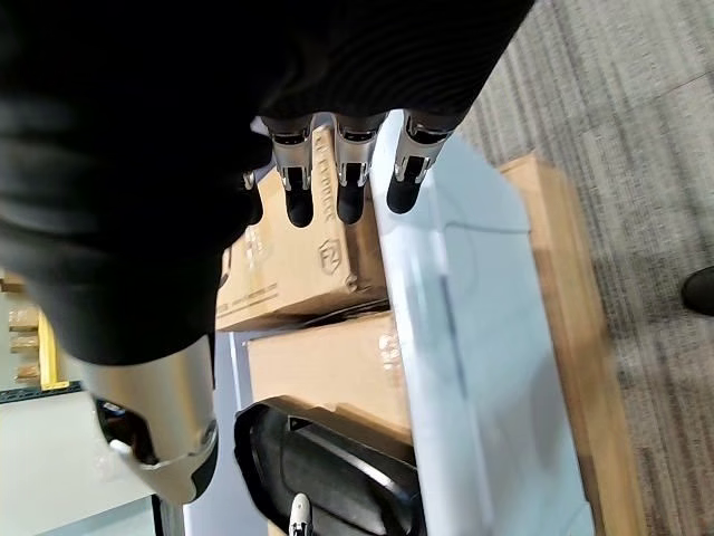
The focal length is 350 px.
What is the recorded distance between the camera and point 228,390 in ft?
1.462

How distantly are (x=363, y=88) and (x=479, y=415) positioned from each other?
0.468 ft

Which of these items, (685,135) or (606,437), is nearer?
(606,437)

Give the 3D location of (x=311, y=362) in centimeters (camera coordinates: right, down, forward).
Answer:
(-2.8, 7.6, 34.4)

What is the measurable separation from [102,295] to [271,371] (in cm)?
35.8

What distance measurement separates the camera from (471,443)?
150 mm

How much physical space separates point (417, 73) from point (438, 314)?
0.107m

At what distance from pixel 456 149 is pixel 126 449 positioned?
279 mm

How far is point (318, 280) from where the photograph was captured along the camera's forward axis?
0.894 feet

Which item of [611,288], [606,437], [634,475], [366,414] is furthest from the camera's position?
[611,288]

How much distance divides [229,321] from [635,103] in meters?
0.584

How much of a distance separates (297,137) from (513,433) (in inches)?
9.14

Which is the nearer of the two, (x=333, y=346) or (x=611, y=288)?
(x=333, y=346)

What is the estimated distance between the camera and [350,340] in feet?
1.005

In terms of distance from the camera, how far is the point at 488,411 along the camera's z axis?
8.38 inches

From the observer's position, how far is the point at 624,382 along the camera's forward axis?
0.466 metres

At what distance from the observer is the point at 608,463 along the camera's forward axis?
358 mm

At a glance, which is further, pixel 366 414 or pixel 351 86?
pixel 366 414

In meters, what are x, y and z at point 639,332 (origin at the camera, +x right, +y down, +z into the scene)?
(0.390, 0.061, 0.459)

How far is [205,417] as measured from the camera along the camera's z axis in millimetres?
75

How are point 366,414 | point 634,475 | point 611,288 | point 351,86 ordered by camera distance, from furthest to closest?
point 611,288 > point 634,475 > point 366,414 > point 351,86

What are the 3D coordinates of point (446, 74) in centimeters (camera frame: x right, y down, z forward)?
(2.1, -4.1, 6.9)

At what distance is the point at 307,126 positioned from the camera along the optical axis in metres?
0.117
